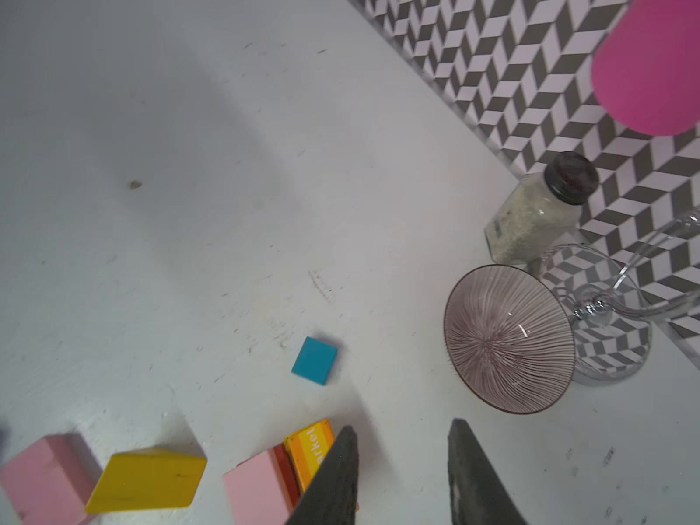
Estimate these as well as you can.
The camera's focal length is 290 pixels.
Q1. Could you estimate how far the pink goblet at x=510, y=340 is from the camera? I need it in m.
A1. 0.249

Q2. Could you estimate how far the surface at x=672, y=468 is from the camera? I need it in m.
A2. 0.217

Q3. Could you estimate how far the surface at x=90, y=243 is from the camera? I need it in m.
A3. 0.306

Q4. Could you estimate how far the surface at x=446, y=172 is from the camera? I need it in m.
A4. 0.358

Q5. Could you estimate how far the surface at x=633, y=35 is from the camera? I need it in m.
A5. 0.148

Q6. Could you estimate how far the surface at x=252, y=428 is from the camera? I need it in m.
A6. 0.240

